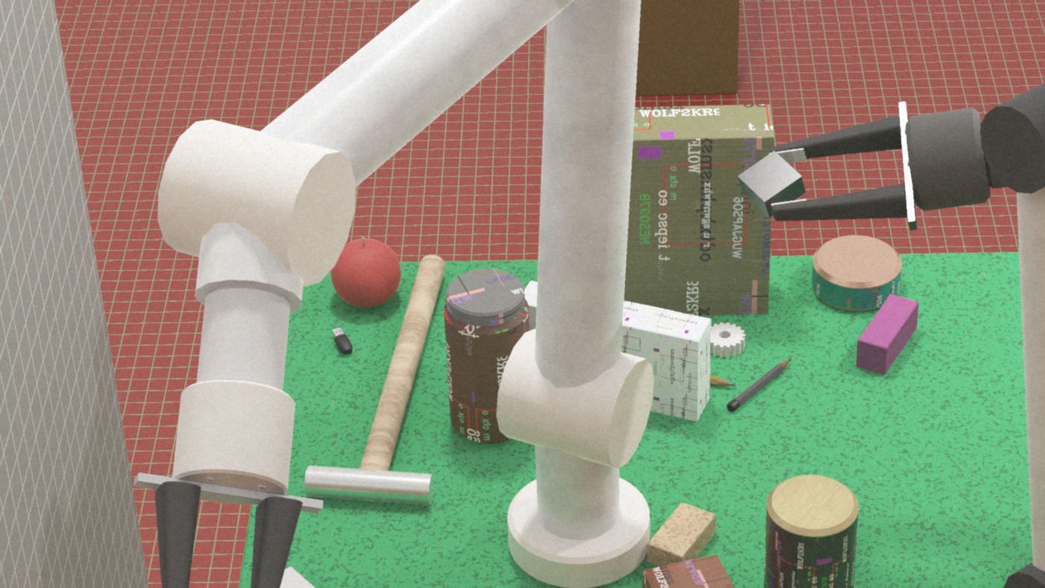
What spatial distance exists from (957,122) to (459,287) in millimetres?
473

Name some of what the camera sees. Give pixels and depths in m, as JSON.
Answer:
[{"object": "pencil", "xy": [757, 386], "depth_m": 2.329}, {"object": "hammer", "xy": [390, 413], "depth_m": 2.286}]

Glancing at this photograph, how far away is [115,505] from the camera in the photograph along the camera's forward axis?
8.578 ft

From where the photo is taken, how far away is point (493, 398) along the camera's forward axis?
7.381 ft

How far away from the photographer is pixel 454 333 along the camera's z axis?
2221mm

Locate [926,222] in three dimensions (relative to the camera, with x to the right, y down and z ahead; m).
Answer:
(0.605, -0.107, 3.806)

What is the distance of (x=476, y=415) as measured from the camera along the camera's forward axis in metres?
2.26

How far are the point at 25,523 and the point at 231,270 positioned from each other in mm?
641

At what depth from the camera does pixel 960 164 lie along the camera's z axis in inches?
78.83

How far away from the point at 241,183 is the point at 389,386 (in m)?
0.68

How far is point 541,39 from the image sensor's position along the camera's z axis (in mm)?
4267

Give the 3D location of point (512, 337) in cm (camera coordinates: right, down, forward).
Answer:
(-0.9, 3.8, 221.9)

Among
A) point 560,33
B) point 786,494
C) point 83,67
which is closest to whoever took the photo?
point 560,33

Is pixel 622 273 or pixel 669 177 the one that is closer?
pixel 622 273

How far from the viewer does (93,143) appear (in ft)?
13.29

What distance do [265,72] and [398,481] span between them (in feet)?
6.87

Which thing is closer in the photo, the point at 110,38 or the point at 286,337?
the point at 286,337

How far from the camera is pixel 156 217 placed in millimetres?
3879
